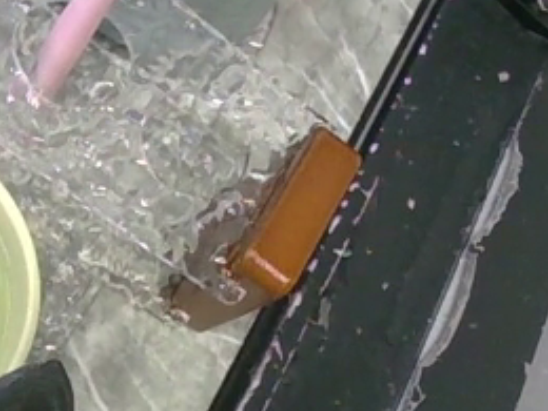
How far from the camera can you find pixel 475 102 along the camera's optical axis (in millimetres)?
437

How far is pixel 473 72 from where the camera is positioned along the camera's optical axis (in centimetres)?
44.1

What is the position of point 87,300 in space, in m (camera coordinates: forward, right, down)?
(0.333, -0.066, 0.035)

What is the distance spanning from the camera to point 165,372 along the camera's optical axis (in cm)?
33.8

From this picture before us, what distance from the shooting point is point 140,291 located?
13.32 inches

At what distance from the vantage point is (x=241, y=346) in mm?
356

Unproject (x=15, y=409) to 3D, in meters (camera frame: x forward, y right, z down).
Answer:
(0.128, -0.035, 0.029)

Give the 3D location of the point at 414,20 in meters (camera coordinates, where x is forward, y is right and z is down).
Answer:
(0.437, 0.068, -0.088)

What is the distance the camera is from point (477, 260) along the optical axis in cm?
40.6

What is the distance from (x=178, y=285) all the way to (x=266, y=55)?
11.5 centimetres

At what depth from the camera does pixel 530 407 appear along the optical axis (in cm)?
39.9

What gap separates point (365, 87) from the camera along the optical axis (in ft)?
1.358

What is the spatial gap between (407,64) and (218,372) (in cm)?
17.4

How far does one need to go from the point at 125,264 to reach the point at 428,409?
0.141 meters

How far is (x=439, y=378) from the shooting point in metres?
0.383
